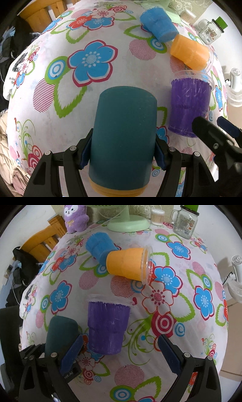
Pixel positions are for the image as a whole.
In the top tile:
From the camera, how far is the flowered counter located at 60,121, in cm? roughly 11.8 cm
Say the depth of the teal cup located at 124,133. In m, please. roughly 0.070 m
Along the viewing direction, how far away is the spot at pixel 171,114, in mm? roughly 117 mm
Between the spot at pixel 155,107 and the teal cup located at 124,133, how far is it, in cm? roughly 4.3 cm
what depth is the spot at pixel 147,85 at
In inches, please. roughly 5.6 in
